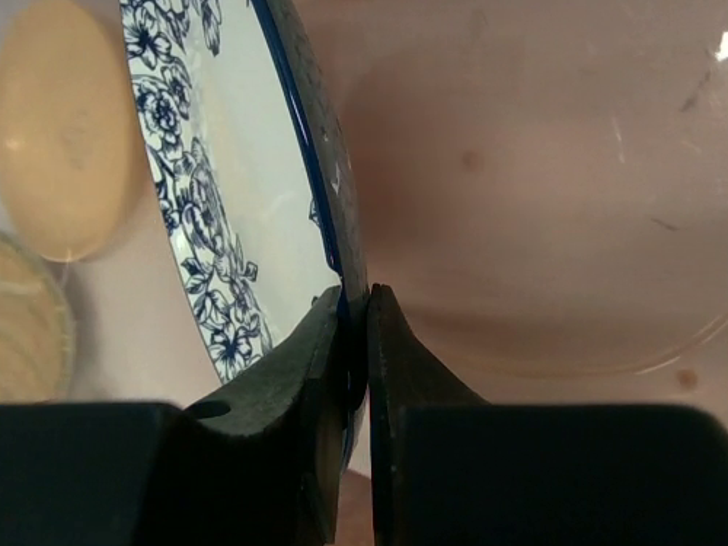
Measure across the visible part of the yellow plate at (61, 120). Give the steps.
True size ≈ 19.9 cm
Edges: (40, 0), (82, 257)
Apparent size = sqrt((82 - 40)^2 + (257 - 0)^2) = 260 px
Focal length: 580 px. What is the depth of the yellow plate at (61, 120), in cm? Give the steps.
Depth = focal length * true size / apparent size = 580 * 19.9 / 260 = 44.4 cm
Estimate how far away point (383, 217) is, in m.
0.311
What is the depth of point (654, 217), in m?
0.242
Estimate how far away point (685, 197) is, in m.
0.236
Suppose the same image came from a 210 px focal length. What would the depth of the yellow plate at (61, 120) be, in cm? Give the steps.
Depth = focal length * true size / apparent size = 210 * 19.9 / 260 = 16.1 cm
